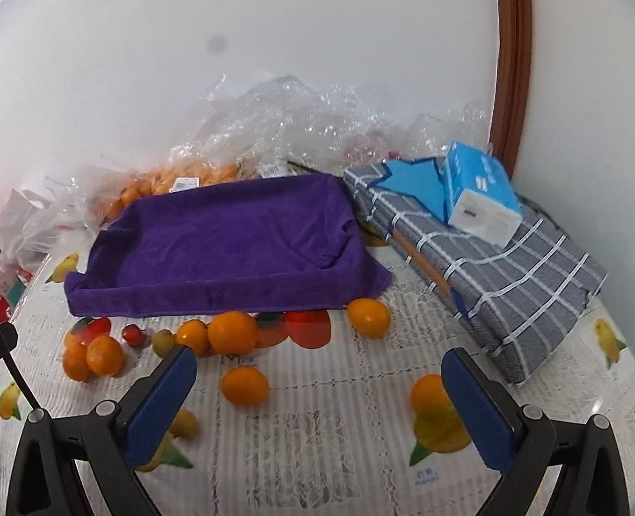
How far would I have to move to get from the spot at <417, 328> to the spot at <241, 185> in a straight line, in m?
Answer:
About 0.314 meters
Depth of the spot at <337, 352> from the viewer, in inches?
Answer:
About 9.4 inches
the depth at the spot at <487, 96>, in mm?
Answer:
About 473 millimeters
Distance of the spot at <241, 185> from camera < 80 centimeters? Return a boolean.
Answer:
True
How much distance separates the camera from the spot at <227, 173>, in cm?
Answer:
About 45.0 centimeters
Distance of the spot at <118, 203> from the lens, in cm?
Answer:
About 41.6 centimeters
